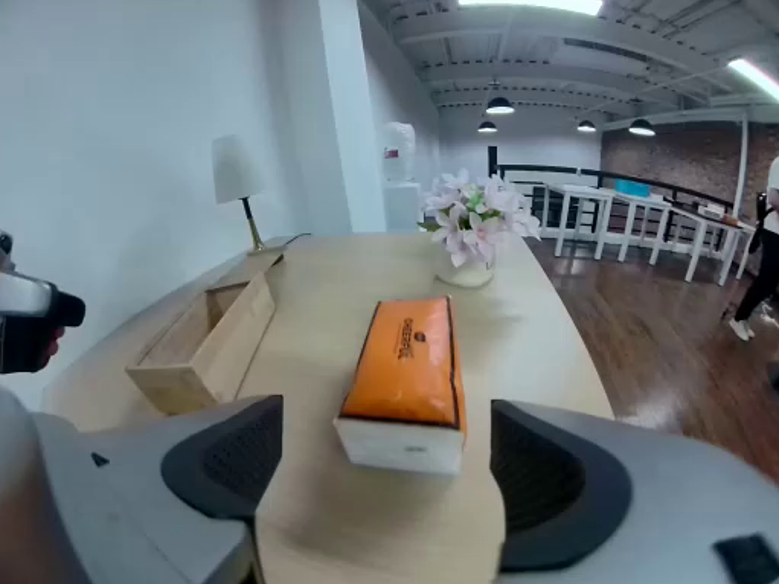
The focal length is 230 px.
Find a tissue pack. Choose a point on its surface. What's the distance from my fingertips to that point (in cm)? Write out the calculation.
Where the fingertips would meet: at (374, 398), depth ≈ 10.7 cm
Tissue pack: at (404, 383), depth ≈ 15.2 cm
Ahead = object depth - fingertip depth = 15.2 - 10.7 = 4.5 cm
Right of the fingertips ≈ 1.8 cm
Down from the fingertips ≈ 1.1 cm
Distance = sqrt(ahead^2 + right^2 + down^2) = sqrt(4.5^2 + 1.8^2 + 1.1^2) = 5.0 cm
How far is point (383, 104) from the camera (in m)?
2.09
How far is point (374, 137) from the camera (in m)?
1.34
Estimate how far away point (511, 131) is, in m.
3.80
